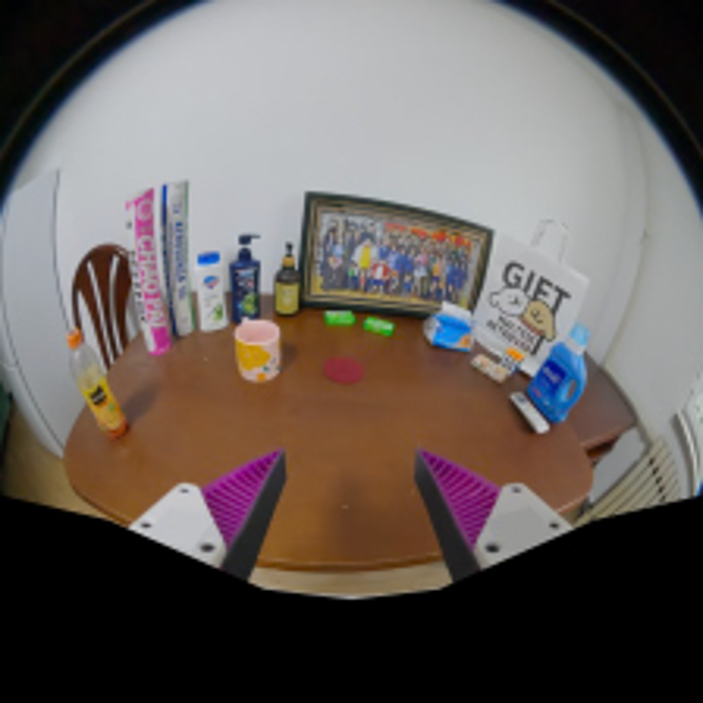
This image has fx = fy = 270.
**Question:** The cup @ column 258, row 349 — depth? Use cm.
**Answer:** 49.6 centimeters.

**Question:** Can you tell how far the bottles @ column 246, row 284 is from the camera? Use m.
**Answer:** 0.645 meters.

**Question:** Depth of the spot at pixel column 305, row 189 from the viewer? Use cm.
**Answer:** 72.1 centimeters.

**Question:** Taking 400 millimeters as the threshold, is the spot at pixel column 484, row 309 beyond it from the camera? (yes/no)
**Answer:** Yes.

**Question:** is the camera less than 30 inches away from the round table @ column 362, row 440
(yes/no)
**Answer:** Yes.

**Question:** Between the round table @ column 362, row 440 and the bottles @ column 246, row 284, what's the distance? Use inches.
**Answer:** 18.5 inches.

